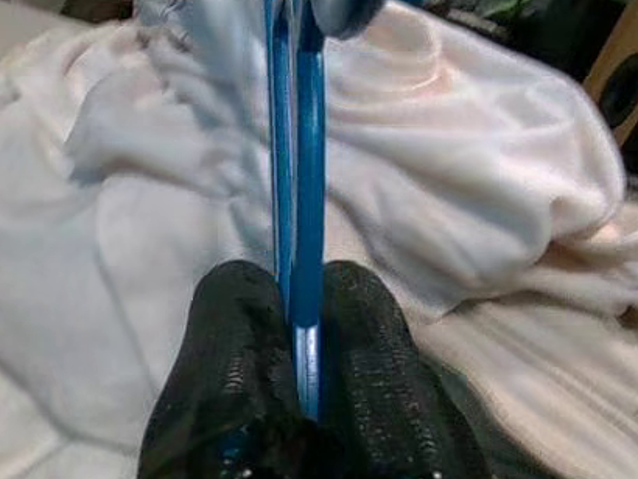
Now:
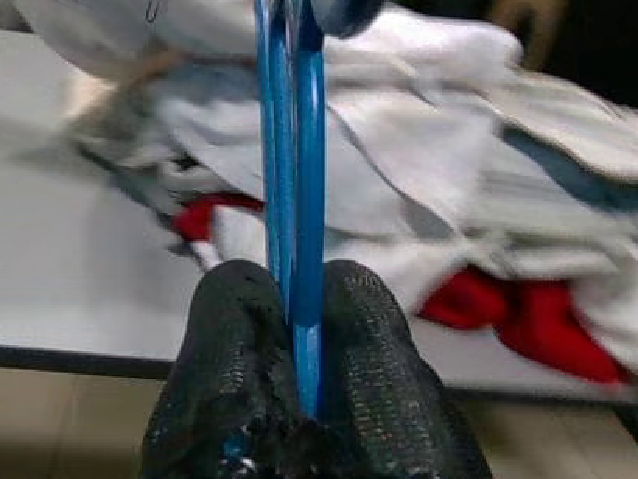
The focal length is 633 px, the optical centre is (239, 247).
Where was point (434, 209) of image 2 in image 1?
hidden
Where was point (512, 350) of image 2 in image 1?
out of view
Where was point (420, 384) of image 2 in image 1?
on the gripper
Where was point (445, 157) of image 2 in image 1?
hidden
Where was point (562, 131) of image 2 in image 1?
hidden
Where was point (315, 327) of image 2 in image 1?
on the gripper
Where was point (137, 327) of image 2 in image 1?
out of view
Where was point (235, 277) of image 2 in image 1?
on the gripper
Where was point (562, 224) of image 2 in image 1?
out of view
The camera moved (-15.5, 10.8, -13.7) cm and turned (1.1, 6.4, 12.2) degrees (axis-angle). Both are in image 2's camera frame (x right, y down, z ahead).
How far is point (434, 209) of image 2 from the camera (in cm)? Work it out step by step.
Match in image 1: hidden, so can't triangulate
Estimated depth ≈ 36.7 cm
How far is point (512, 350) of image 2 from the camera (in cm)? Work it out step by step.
Match in image 1: out of view, so can't triangulate
Estimated depth ≈ 37.1 cm
